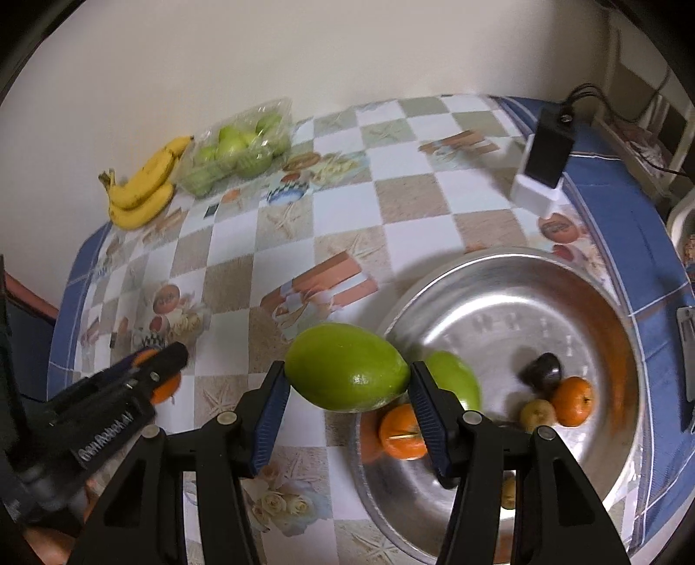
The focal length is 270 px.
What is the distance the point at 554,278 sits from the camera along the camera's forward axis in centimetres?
15.9

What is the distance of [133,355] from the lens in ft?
0.49

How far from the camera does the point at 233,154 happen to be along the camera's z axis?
0.28 m

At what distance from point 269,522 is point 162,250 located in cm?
35.4

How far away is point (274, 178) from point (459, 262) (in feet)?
0.82

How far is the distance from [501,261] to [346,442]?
0.17 metres

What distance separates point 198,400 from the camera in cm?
21.2

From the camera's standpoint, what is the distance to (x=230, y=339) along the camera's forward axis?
0.748 feet

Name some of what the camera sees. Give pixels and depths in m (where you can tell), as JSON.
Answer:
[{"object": "silver bowl", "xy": [607, 304]}, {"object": "black-and-white box", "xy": [544, 161], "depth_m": 0.162}, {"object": "large green mango", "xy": [347, 367], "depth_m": 0.097}]

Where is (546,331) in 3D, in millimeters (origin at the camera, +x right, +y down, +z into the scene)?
(157, 25, 165)

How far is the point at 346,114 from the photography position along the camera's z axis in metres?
0.33

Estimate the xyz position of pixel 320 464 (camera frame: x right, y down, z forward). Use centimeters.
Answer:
(-1.9, 12.2, 16.9)

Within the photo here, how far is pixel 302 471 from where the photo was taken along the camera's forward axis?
0.555 ft

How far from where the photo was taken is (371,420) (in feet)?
0.51

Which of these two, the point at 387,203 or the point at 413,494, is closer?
the point at 413,494

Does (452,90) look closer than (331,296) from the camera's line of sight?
No

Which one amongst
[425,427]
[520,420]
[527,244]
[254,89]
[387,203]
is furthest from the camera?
[254,89]

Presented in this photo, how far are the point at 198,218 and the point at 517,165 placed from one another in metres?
0.41
